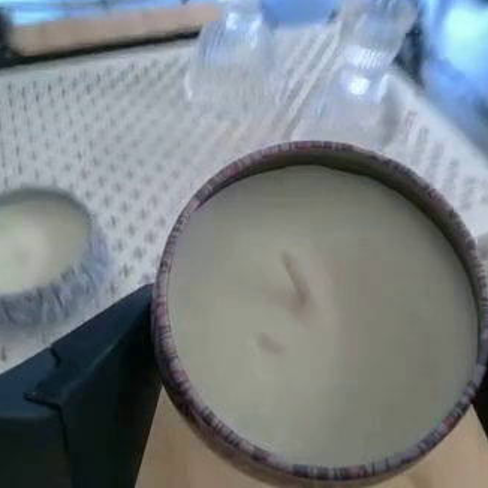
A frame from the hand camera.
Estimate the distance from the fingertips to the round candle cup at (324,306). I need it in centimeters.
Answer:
About 2.4 cm.
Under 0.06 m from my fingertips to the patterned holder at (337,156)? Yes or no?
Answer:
Yes.
